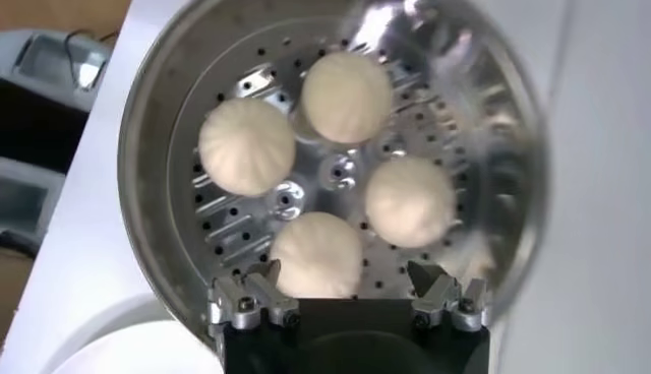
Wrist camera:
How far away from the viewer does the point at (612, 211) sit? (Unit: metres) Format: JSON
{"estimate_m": 0.480}
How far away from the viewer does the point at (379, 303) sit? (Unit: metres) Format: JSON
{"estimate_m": 0.160}
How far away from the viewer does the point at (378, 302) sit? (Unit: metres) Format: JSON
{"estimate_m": 0.161}
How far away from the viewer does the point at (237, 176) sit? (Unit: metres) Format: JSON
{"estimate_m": 0.234}
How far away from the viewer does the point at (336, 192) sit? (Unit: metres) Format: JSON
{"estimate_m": 0.287}
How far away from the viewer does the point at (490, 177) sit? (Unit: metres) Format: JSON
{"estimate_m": 0.280}
